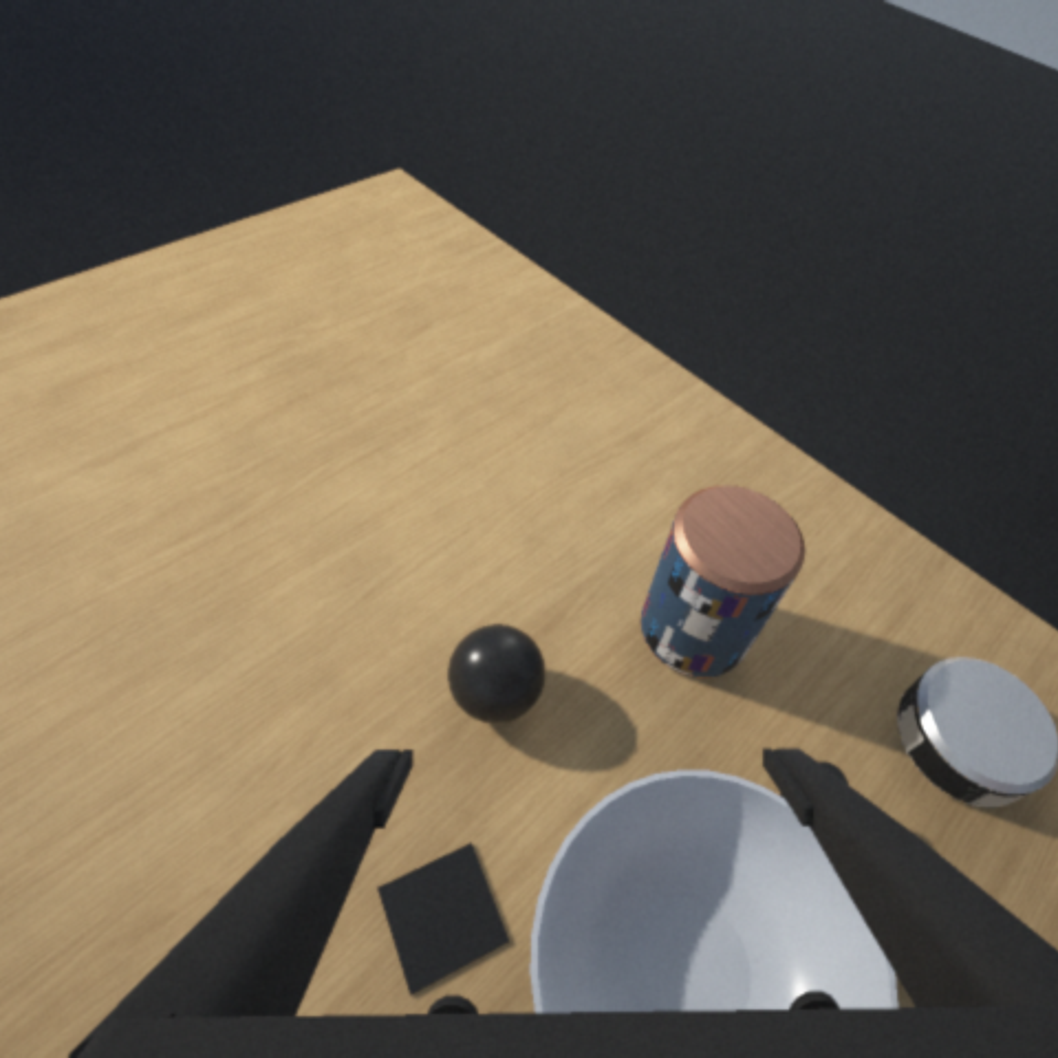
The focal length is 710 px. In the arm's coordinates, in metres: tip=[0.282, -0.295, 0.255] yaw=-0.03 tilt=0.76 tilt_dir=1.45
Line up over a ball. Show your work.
Ball: pixel (497, 673)
Going straight down, the gripper lands at: (528, 927)
Offset right in the image ≈ -0.023 m
Offset up in the image ≈ 0.114 m
Image right, in the arm's axes = (cos(yaw), sin(yaw)) = (cos(-0.03), sin(-0.03)) = (1.000, -0.030)
Image up, in the arm's axes = (-sin(yaw), cos(yaw)) = (0.030, 1.000)
Move = offset right × image right + offset up × image up = -0.023 × (1.000, -0.030) + 0.114 × (0.030, 1.000) = (-0.020, 0.115) m
New position = tip + move = (0.282, -0.295) + (-0.020, 0.115) = (0.262, -0.180) m
Length of the move = √((-0.020)² + 0.115²) = 0.117 m
Lined up before the move (within 0.02 m)? 0.117 ≥ 0.02, so no
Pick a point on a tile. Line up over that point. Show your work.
Tile: pixel (441, 918)
Going straight down, the gripper lands at: (528, 927)
Offset right in the image ≈ -0.043 m
Offset up in the image ≈ 0.004 m
Image right, in the arm's axes = (cos(yaw), sin(yaw)) = (cos(-0.03), sin(-0.03)) = (1.000, -0.030)
Image up, in the arm's axes = (-sin(yaw), cos(yaw)) = (0.030, 1.000)
Move = offset right × image right + offset up × image up = -0.043 × (1.000, -0.030) + 0.004 × (0.030, 1.000) = (-0.043, 0.005) m
New position = tip + move = (0.282, -0.295) + (-0.043, 0.005) = (0.239, -0.290) m
Length of the move = √((-0.043)² + 0.005²) = 0.043 m
Lined up before the move (within 0.02 m)? 0.043 ≥ 0.02, so no
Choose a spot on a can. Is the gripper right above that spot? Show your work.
Can: pixel (719, 578)
Going straight down, the gripper lands at: (528, 927)
Offset right in the image ≈ 0.091 m
Offset up in the image ≈ 0.147 m
Image right, in the arm's axes = (cos(yaw), sin(yaw)) = (cos(-0.03), sin(-0.03)) = (1.000, -0.030)
Image up, in the arm's axes = (-sin(yaw), cos(yaw)) = (0.030, 1.000)
Move = offset right × image right + offset up × image up = 0.091 × (1.000, -0.030) + 0.147 × (0.030, 1.000) = (0.095, 0.144) m
New position = tip + move = (0.282, -0.295) + (0.095, 0.144) = (0.377, -0.151) m
Length of the move = √(0.095² + 0.144²) = 0.173 m
Lined up (within 0.02 m)? 0.173 ≥ 0.02, so no
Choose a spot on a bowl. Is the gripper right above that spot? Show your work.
Bowl: pixel (697, 907)
Going straight down, the gripper lands at: (528, 927)
Offset right in the image ≈ 0.089 m
Offset up in the image ≈ 0.010 m
Image right, in the arm's axes = (cos(yaw), sin(yaw)) = (cos(-0.03), sin(-0.03)) = (1.000, -0.030)
Image up, in the arm's axes = (-sin(yaw), cos(yaw)) = (0.030, 1.000)
Move = offset right × image right + offset up × image up = 0.089 × (1.000, -0.030) + 0.010 × (0.030, 1.000) = (0.089, 0.007) m
New position = tip + move = (0.282, -0.295) + (0.089, 0.007) = (0.371, -0.288) m
Length of the move = √(0.089² + 0.007²) = 0.089 m
Lined up (within 0.02 m)? 0.089 ≥ 0.02, so no
